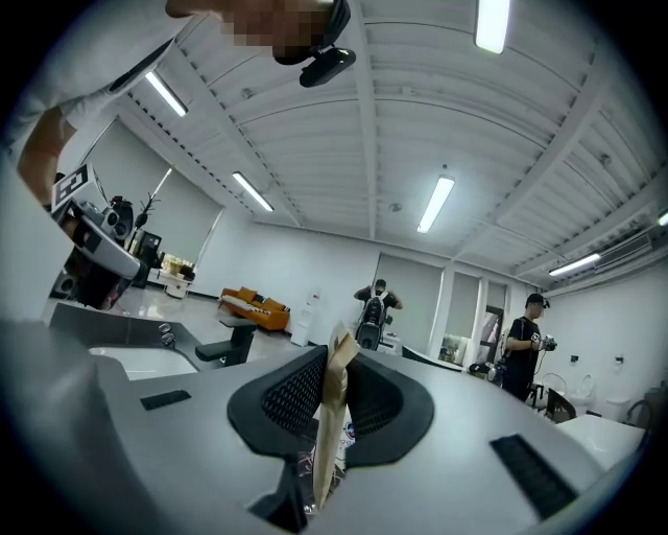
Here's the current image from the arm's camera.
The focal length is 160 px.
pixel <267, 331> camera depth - 328 centimetres
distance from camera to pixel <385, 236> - 343 centimetres
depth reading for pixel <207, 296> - 368 centimetres
